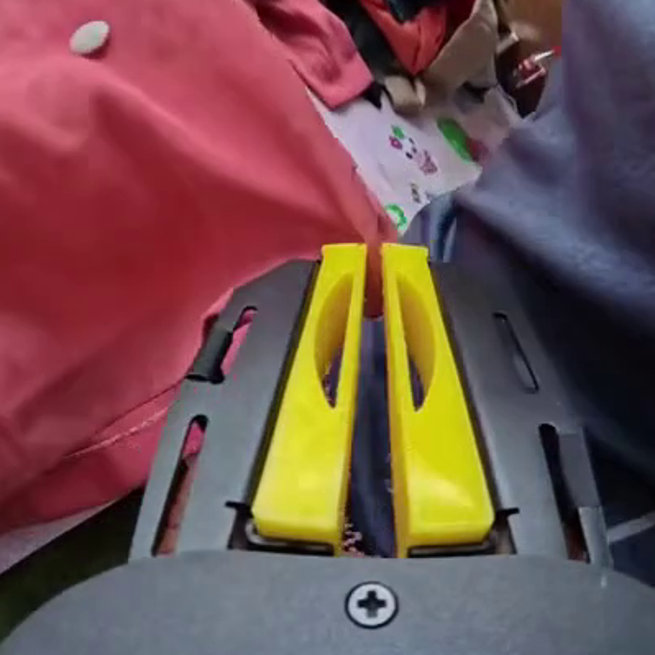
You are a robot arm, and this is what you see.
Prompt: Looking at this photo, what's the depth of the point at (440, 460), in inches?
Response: 2.9 inches

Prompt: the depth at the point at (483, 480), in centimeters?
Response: 7.1 centimeters

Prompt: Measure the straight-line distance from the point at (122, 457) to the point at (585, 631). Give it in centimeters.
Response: 31.5 centimeters

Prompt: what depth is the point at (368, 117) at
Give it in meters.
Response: 0.703 meters

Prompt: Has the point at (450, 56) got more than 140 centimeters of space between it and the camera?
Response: No

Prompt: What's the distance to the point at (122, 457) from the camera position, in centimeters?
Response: 30.4 centimeters

